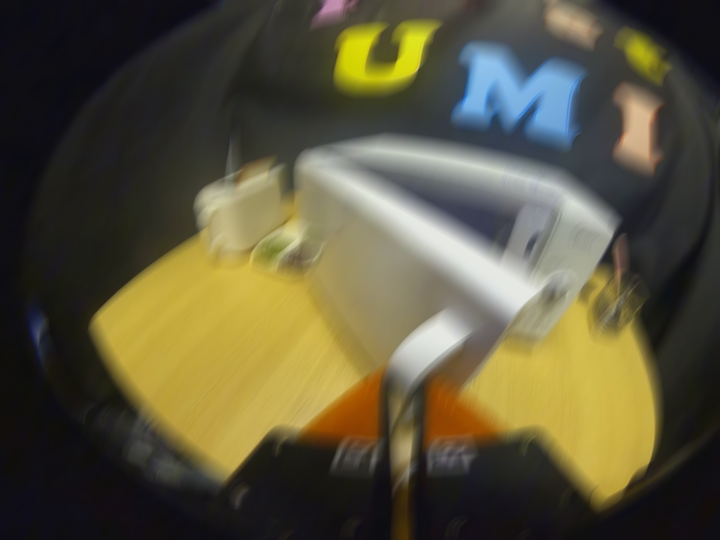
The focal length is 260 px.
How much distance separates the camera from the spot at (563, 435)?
Measured from the camera, the spot at (563, 435) is 0.183 m away.
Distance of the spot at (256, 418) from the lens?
The distance from the camera to the spot at (256, 418) is 0.256 m.
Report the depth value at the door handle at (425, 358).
The range from the camera to the door handle at (425, 358) is 0.110 m.
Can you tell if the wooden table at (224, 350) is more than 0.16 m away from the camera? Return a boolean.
true
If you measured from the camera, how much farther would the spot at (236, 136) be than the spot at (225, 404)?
Relative to the spot at (225, 404), the spot at (236, 136) is further back by 0.596 m.
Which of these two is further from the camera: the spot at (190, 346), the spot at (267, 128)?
As for the spot at (190, 346) and the spot at (267, 128), the farther away is the spot at (267, 128).
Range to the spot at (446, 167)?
The range from the camera to the spot at (446, 167) is 0.264 m.
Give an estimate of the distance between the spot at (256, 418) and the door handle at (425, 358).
The Euclidean distance from the spot at (256, 418) to the door handle at (425, 358) measures 0.278 m.
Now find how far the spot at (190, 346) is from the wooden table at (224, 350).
The direct distance between the wooden table at (224, 350) and the spot at (190, 346) works out to 0.075 m.
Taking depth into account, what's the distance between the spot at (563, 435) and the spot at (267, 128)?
The distance from the spot at (563, 435) to the spot at (267, 128) is 1.231 m.
